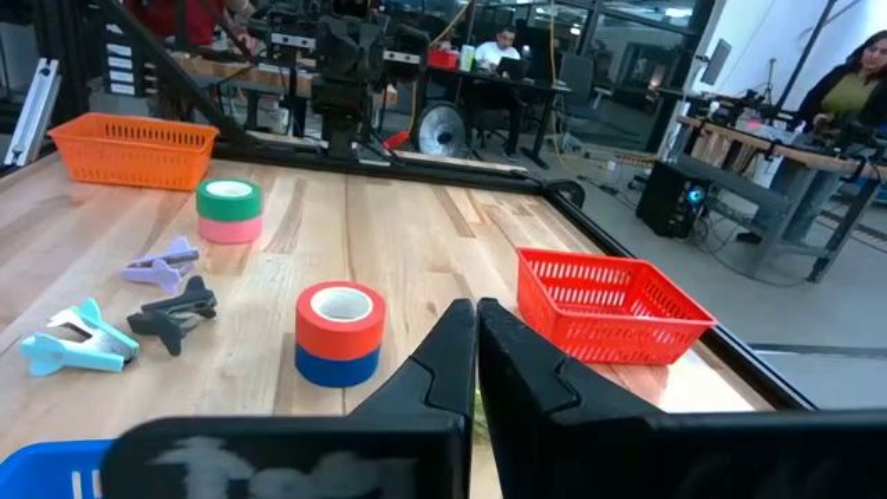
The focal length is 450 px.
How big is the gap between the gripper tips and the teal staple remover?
29.0 centimeters
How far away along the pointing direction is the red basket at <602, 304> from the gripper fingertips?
33.1 centimeters
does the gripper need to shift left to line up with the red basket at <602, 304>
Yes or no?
No
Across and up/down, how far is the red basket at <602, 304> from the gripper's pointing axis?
Right: 16.0 centimeters, down: 16.7 centimeters
